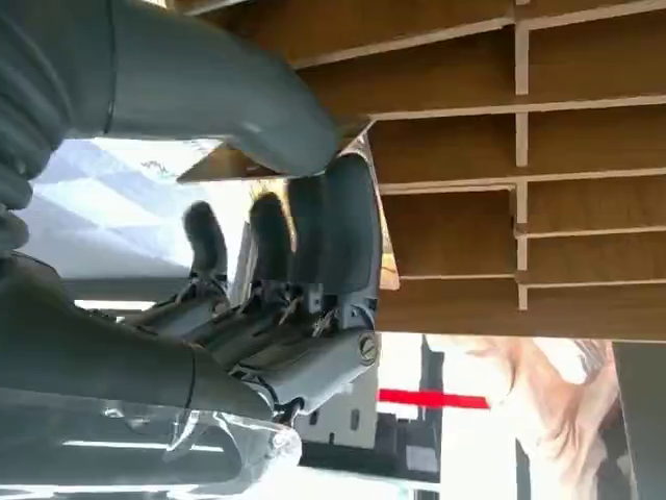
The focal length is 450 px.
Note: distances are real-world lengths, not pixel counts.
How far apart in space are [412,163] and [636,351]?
0.661 feet

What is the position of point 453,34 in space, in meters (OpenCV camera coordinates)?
(0.032, -0.058, 0.120)

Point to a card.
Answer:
(236, 163)

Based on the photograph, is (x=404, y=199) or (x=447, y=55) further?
(x=404, y=199)

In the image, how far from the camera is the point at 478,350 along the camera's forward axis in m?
0.640

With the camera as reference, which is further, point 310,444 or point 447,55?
point 310,444

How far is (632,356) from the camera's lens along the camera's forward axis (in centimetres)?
26.1

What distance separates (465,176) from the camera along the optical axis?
6.08 inches

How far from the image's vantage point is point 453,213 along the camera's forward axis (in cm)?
20.2

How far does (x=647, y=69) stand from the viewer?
0.402 feet

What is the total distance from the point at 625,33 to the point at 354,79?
0.265 ft

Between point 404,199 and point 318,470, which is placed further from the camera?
point 318,470

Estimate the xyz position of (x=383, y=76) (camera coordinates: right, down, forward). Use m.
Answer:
(0.017, -0.058, 0.150)

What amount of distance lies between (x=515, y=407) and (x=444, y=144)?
2.072 feet

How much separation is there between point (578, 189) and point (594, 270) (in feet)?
0.111

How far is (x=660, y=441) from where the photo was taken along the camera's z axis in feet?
0.752

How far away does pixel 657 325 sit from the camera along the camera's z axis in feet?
0.594

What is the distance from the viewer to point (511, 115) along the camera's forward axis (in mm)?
158
